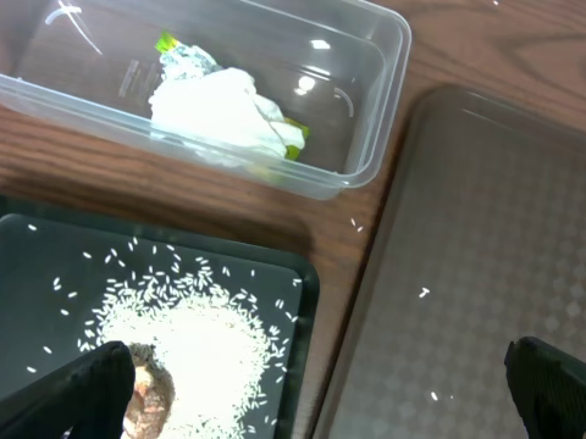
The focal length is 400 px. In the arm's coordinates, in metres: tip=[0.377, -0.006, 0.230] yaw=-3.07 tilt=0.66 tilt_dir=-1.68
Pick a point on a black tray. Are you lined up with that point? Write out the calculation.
Black tray: pixel (7, 243)
Spot straight below the gripper: (279, 315)
Error right in the picture ≈ -0.216 m
Error up in the picture ≈ 0.055 m
Picture right, in the arm's axes = (cos(yaw), sin(yaw)) = (cos(-3.07), sin(-3.07)) = (-0.997, -0.072)
Picture up, in the arm's axes = (-sin(yaw), cos(yaw)) = (0.072, -0.997)
Move = error right × picture right + error up × picture up = -0.216 × (-0.997, -0.072) + 0.055 × (0.072, -0.997) = (0.219, -0.039) m
Target = tip + move = (0.377, -0.006) + (0.219, -0.039) = (0.596, -0.045) m
Length of the move = √(0.219² + (-0.039)²) = 0.222 m
Lined up (within 0.02 m)? 0.222 ≥ 0.02, so no
